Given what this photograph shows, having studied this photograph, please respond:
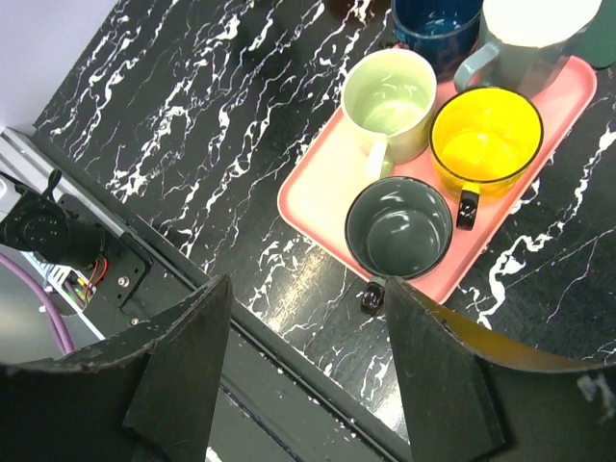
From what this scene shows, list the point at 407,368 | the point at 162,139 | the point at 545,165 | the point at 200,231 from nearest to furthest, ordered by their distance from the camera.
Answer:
1. the point at 407,368
2. the point at 545,165
3. the point at 200,231
4. the point at 162,139

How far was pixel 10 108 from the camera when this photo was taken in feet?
2.014

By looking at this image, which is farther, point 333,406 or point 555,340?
point 333,406

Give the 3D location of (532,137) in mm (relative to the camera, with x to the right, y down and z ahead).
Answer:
(184, -82, 311)

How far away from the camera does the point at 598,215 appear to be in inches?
13.88

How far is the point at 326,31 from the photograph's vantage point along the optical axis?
0.483 meters

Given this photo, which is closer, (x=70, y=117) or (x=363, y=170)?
(x=363, y=170)

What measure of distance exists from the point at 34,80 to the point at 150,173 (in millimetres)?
304

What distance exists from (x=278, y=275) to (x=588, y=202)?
323mm

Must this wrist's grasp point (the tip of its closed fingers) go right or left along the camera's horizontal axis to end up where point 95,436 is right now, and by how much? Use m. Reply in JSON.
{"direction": "left", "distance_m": 0.033}

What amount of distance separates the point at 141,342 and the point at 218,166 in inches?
16.98

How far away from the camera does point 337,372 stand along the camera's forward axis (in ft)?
1.296

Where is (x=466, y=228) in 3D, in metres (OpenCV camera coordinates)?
(0.134, -0.006, 0.326)

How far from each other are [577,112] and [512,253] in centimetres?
15.5

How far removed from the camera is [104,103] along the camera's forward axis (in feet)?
1.890

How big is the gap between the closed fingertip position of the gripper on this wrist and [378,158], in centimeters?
22.2

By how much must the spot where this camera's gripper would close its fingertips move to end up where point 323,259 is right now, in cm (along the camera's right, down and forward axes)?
(1.5, 0.8, 27.4)

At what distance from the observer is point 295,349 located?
413 millimetres

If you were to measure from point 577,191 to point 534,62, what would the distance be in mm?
136

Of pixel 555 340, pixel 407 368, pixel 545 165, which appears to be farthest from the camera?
pixel 545 165

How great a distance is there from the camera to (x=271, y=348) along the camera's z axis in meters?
0.422

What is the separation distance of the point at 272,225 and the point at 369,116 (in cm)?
16.6

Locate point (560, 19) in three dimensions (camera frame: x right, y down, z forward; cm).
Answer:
(19.0, -16.5, 28.5)

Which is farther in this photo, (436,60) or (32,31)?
(32,31)

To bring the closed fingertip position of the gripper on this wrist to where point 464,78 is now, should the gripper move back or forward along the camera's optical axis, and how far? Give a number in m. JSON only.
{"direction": "forward", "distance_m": 0.170}

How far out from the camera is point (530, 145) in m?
0.316

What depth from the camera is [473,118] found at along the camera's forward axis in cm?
35.5
